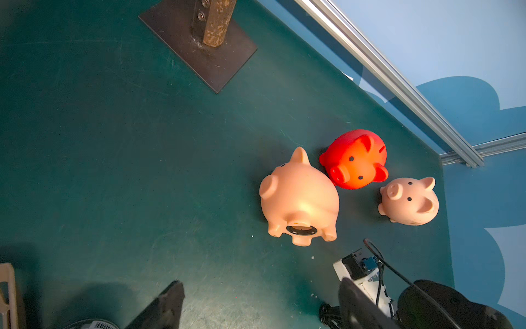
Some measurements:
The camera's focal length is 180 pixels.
**I need the width of the peach piggy bank seen at [300, 201]. (in inches)**
4.2

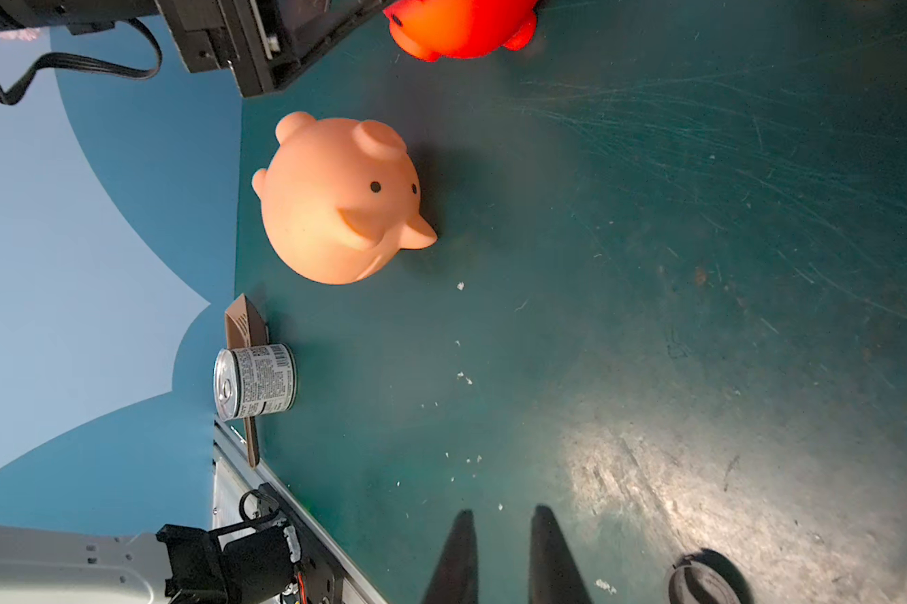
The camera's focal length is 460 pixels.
**I need the width of the can. (in inches)**
3.6

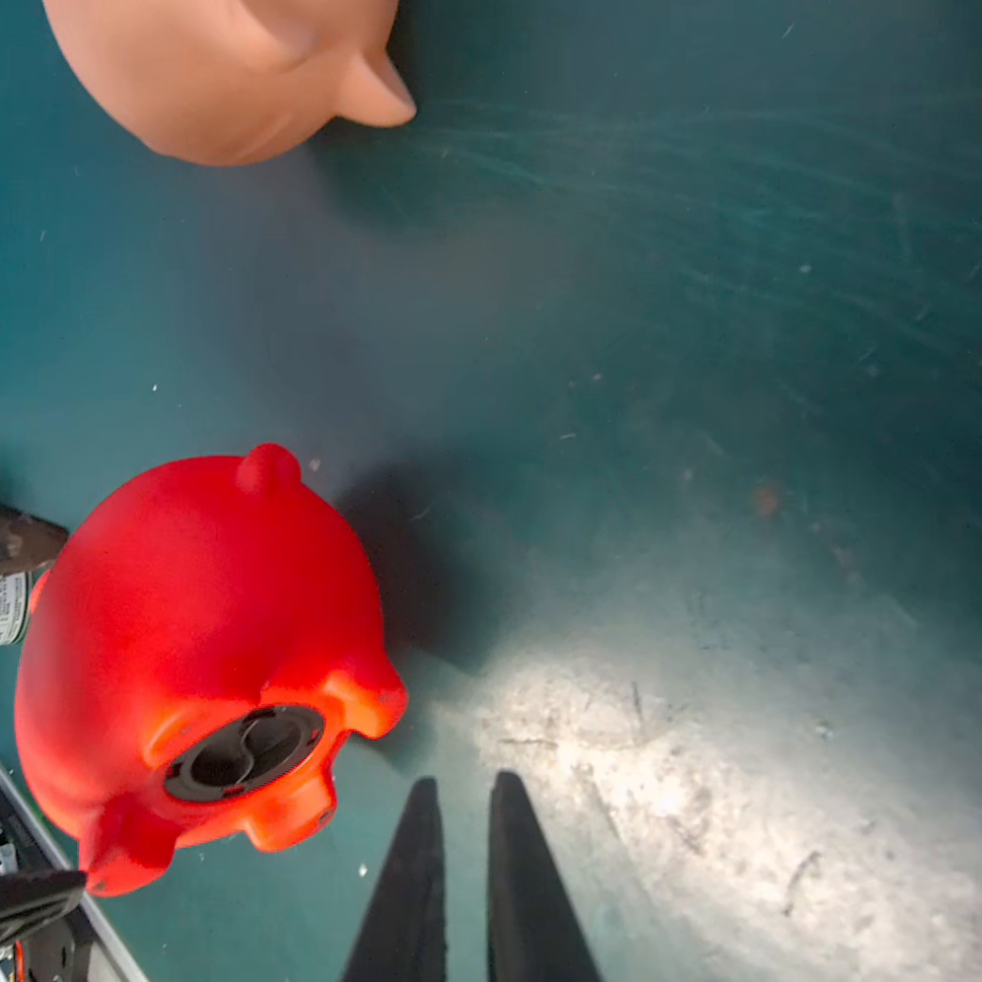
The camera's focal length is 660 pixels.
**I need the width of the glossy red piggy bank. (in inches)**
4.0

